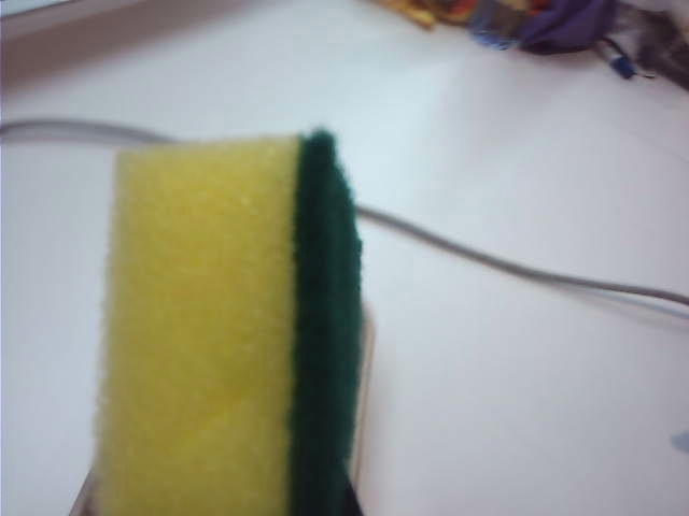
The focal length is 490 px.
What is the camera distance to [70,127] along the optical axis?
0.378 m

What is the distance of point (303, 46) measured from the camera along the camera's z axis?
0.523 m

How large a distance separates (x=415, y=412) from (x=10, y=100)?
1.257 ft

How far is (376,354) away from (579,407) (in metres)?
0.142

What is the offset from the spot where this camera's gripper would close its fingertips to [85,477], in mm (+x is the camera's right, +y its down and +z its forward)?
(-123, 70, 147)

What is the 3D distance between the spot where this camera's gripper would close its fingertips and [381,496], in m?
0.198

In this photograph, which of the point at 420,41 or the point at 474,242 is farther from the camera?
the point at 420,41

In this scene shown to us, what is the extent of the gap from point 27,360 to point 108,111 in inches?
8.61

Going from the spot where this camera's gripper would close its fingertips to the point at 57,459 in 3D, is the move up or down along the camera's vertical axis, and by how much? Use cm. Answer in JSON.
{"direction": "down", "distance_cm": 6.2}

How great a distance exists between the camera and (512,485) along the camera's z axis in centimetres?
28.7

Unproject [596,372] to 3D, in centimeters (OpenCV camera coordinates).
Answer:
(17.3, 8.1, 35.0)

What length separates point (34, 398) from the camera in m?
0.259

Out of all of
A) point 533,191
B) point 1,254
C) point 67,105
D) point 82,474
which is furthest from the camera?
point 533,191

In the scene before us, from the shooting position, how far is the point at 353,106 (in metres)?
0.479

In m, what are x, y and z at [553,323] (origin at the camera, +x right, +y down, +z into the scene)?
(0.151, 0.048, 0.369)

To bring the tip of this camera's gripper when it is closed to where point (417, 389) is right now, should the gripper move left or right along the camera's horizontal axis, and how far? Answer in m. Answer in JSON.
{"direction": "right", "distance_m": 0.050}

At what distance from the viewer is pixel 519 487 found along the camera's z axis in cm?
28.8

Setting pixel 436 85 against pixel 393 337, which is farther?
pixel 436 85

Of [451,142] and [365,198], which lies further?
[451,142]

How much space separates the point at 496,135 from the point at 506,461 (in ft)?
1.087

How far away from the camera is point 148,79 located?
433 mm

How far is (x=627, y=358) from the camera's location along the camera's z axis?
0.364 meters

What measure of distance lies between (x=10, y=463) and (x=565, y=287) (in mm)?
381

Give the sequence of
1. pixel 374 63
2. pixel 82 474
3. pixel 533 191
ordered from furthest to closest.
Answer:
pixel 374 63 → pixel 533 191 → pixel 82 474

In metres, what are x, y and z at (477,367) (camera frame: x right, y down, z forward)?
(0.084, 0.073, 0.331)

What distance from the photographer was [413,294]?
357 mm

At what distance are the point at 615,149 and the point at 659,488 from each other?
0.366 metres
